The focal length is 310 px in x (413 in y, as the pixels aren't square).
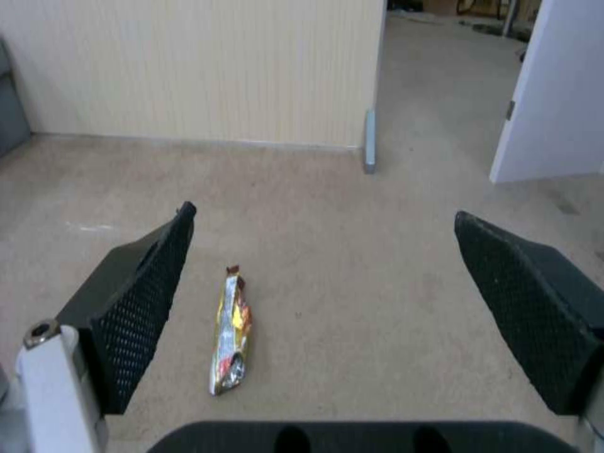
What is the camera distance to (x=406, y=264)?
72.1cm

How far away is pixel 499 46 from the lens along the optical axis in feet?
7.848

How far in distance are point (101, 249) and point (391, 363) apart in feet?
2.247

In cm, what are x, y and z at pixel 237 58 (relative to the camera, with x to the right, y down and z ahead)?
(-21.6, -41.6, 100.5)

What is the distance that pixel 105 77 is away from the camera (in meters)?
1.041

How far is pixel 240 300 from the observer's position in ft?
1.985

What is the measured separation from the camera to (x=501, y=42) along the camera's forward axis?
250.8cm

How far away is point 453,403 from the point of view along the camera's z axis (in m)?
0.502

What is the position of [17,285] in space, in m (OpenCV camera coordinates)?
(-0.611, 0.091, 0.654)

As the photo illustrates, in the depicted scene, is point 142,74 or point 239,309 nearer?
point 239,309

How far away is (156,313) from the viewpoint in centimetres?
9.1

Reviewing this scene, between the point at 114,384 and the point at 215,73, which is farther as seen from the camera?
the point at 215,73

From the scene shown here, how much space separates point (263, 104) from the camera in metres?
1.064

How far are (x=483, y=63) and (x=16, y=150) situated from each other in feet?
8.080

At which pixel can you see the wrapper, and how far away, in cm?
[229, 330], 56.2 cm

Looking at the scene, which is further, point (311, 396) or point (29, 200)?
point (29, 200)

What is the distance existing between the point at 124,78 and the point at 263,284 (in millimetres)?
799

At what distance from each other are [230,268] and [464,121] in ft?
3.836
